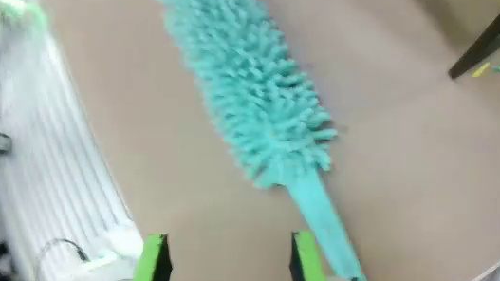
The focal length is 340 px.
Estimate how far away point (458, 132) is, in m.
0.308
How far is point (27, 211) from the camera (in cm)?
71.6
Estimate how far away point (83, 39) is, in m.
0.479
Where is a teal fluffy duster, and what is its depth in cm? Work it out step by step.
Location: (265, 109)
Edges: (232, 151), (318, 99)
Apparent size = sqrt((318 - 232)**2 + (151 - 99)**2) = 100 px
True size ~ 11.1 cm
Depth = focal length * true size / apparent size = 340 * 11.1 / 100 = 37.7 cm
